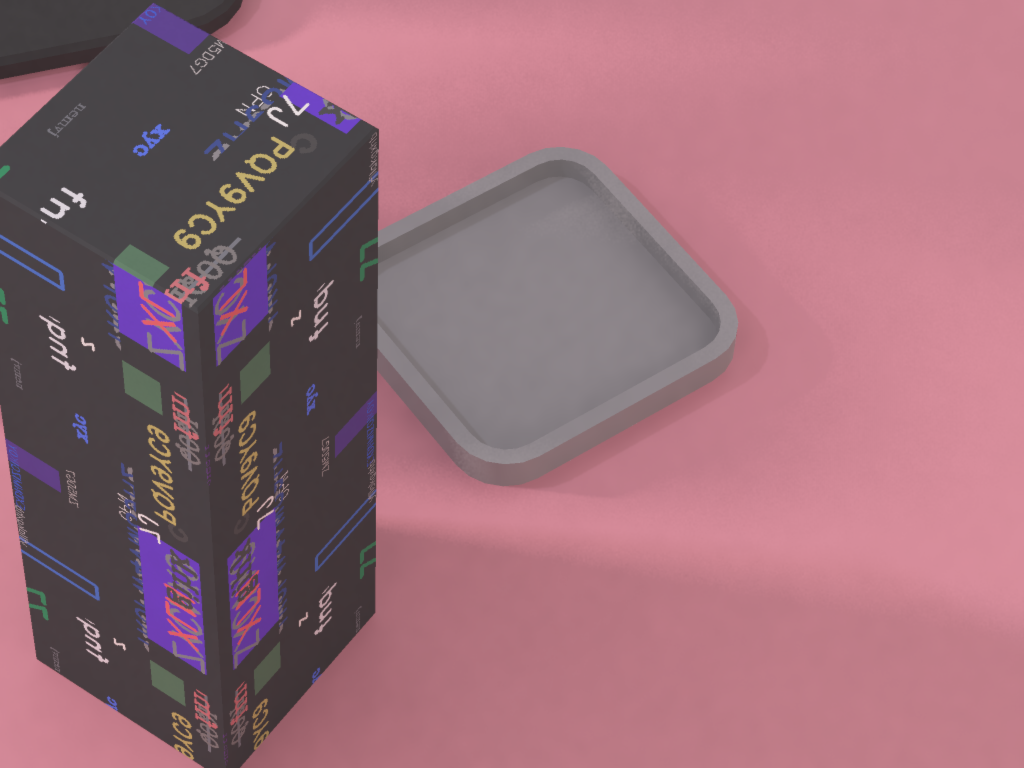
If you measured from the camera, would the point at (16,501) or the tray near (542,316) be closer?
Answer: The point at (16,501) is closest.
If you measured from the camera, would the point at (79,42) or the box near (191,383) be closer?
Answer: The box near (191,383) is closest.
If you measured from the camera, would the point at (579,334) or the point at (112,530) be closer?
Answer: The point at (112,530) is closest.
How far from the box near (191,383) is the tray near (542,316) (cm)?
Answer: My estimate is 25.3cm.
